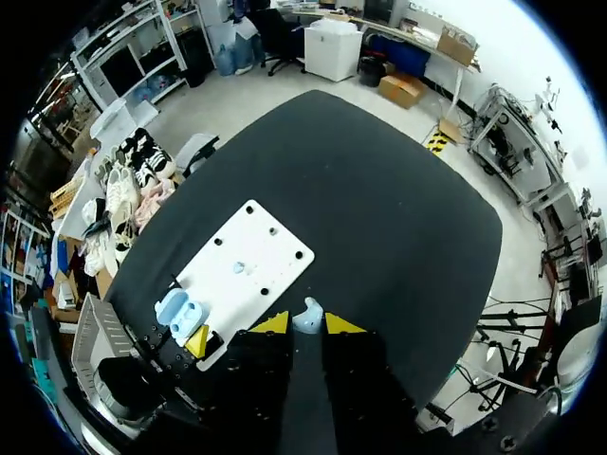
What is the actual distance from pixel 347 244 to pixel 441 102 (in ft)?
8.79

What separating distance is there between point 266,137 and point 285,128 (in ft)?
0.17

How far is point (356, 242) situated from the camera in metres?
0.34

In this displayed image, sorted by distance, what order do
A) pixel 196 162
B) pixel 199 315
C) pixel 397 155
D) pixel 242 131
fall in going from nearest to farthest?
pixel 199 315 < pixel 397 155 < pixel 242 131 < pixel 196 162

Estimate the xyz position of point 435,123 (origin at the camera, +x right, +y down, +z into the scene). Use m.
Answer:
(1.324, -1.186, 1.507)

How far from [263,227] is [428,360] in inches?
15.47

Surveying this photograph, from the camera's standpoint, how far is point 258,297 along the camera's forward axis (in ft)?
1.00

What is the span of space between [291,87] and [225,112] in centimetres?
72.6

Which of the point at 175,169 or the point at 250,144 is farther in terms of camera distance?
the point at 175,169

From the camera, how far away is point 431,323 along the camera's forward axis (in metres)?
0.29

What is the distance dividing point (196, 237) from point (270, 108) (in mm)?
1686

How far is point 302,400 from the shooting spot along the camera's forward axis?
256 millimetres

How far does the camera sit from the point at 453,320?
289 millimetres

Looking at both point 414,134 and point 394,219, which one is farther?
point 414,134

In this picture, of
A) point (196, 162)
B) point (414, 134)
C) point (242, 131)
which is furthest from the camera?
point (414, 134)

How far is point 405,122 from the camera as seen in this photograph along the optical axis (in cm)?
148.7

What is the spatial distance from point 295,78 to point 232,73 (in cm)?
94.1

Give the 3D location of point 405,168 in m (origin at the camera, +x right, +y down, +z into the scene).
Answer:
(0.216, -0.155, 0.387)

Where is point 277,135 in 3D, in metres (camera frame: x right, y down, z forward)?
(-0.070, -0.238, 0.416)

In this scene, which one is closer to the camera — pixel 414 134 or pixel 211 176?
pixel 211 176

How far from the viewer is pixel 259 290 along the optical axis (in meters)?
0.31

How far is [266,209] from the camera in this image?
0.36 metres

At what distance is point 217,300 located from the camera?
30.1cm
